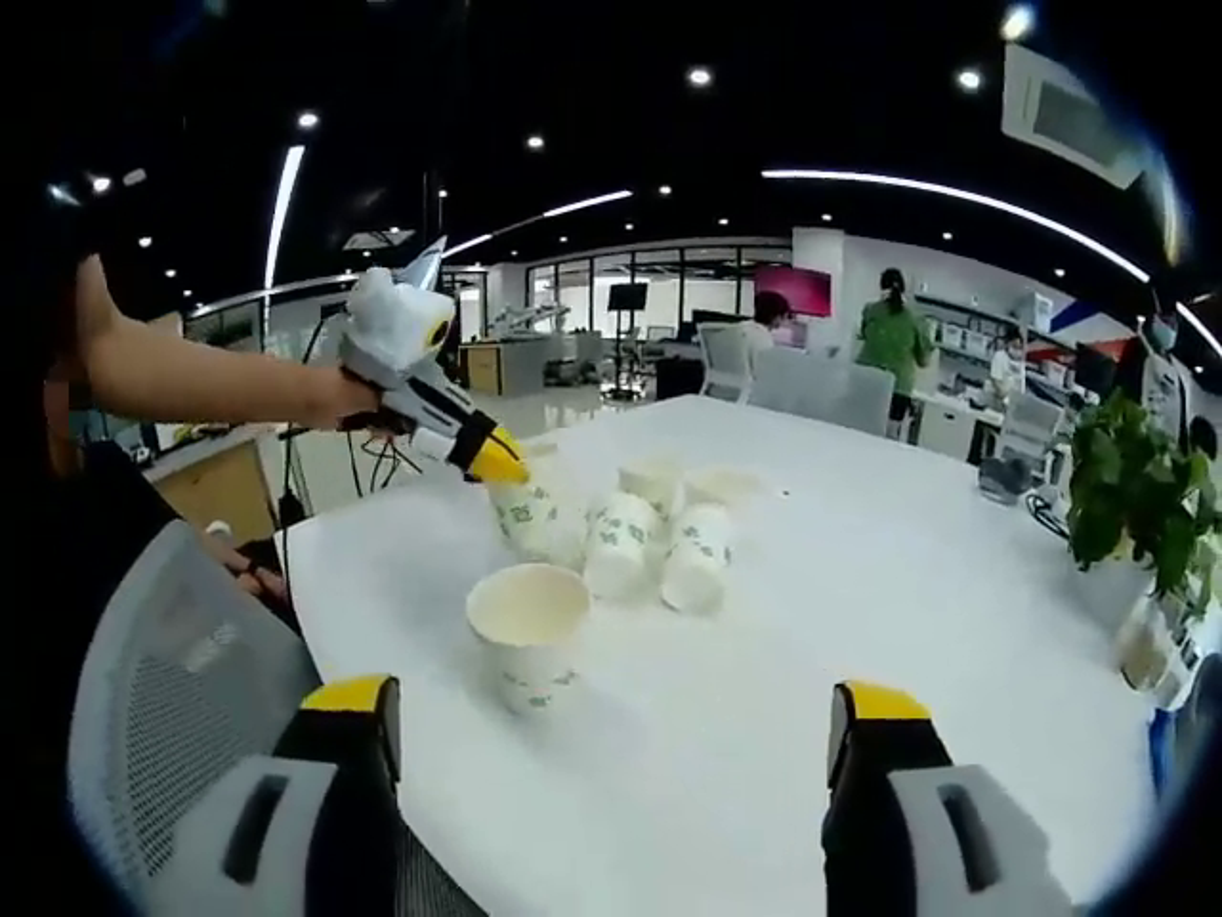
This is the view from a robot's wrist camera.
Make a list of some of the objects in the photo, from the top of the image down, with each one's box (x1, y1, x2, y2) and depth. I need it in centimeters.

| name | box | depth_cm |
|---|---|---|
| pink display screen | [754, 266, 832, 317] | 256.4 |
| black monitor | [607, 283, 649, 311] | 439.2 |
| gray mesh chair | [697, 323, 752, 403] | 231.1 |
| wooden cabinet | [462, 344, 502, 395] | 505.7 |
| gray mesh chair | [748, 348, 894, 436] | 105.8 |

